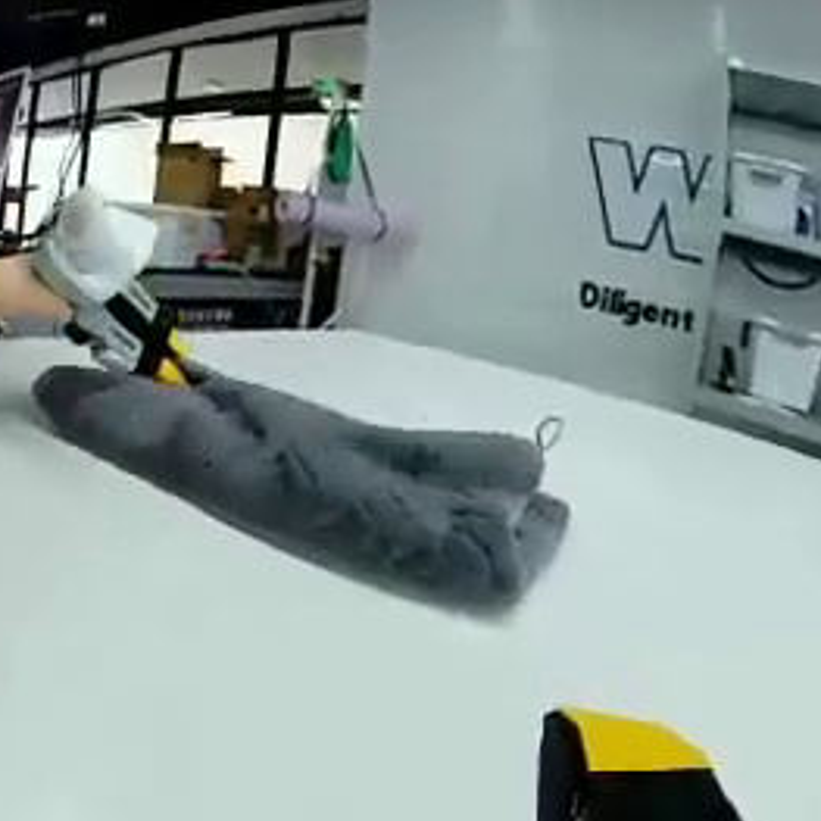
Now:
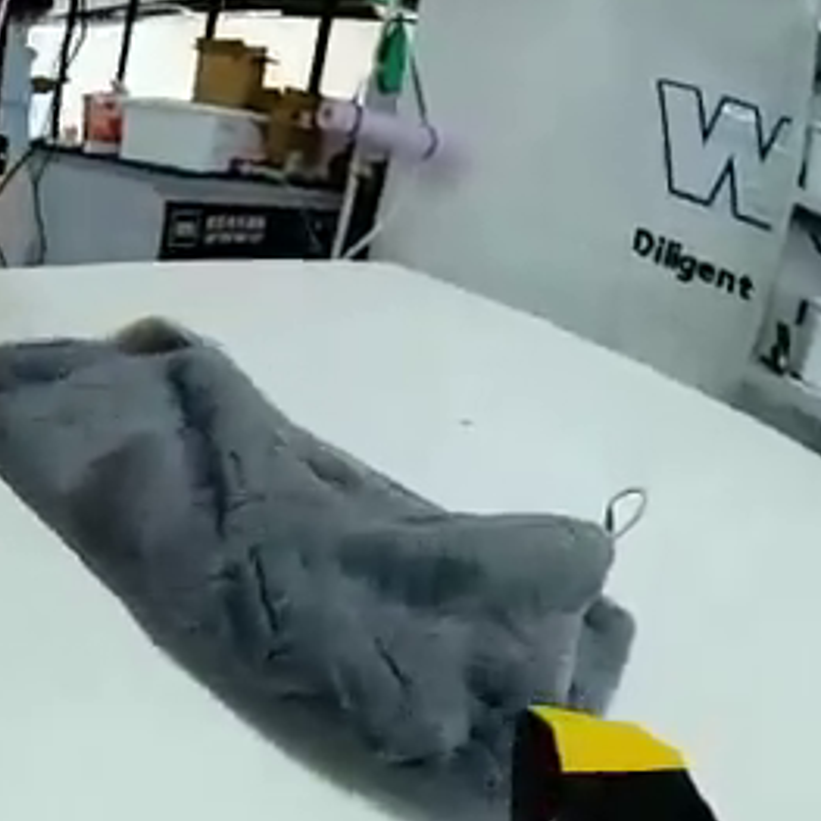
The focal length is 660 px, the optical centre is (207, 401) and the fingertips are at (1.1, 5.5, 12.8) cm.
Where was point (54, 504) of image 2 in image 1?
[132, 455]
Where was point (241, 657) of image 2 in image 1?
[292, 507]
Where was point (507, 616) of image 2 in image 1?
[463, 488]
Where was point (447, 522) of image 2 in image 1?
[414, 433]
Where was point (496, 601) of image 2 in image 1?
[455, 479]
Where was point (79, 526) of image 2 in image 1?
[151, 464]
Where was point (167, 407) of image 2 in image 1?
[202, 396]
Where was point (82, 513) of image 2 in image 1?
[154, 456]
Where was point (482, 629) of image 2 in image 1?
[447, 492]
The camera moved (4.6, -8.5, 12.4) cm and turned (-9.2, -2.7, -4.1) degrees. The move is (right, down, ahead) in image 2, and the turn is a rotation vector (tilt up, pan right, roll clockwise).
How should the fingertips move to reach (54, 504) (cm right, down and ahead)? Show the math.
In image 1: (132, 455)
Lens distortion: small
Without the rotation = (132, 455) rotated by (9.2, 2.7, 4.1) degrees = (164, 344)
Parallax in y = 344 - 504 = -160 px
Pixels from centre = 344 - 401 = -57 px
Depth = (focal length · move down - pixels from centre · move ahead) / parallax = (660 · (-8.5) - (-57) · 12.4) / (-160) = (-5610 - (-706.8)) / (-160) = -4903.2 / (-160) = 30.6 cm
Right of the camera ≈ -7.3 cm
Down from the camera ≈ 4.9 cm
From the fingertips = (right, down, depth) - fingertips = (-7.3, 4.9, 30.6) - (1.1, 5.5, 12.8) = (-8.4, -0.6, 17.8) cm
Between the fingers? no
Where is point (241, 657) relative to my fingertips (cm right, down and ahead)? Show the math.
In image 1: (292, 507)
Lens distortion: small
Without the rotation = (292, 507) rotated by (9.2, 2.7, 4.1) degrees = (319, 407)
Parallax in y = 407 - 657 = -250 px
Pixels from centre = 407 - 401 = 6 px
Depth = (focal length · move down - pixels from centre · move ahead) / parallax = (660 · (-8.5) - 6 · 12.4) / (-250) = (-5610 - 74.4) / (-250) = -5684.4 / (-250) = 22.7 cm
Right of the camera ≈ 1.3 cm
Down from the camera ≈ 9.3 cm
From the fingertips = (right, down, depth) - fingertips = (1.3, 9.3, 22.7) - (1.1, 5.5, 12.8) = (0.2, 3.8, 9.9) cm
Between the fingers? no
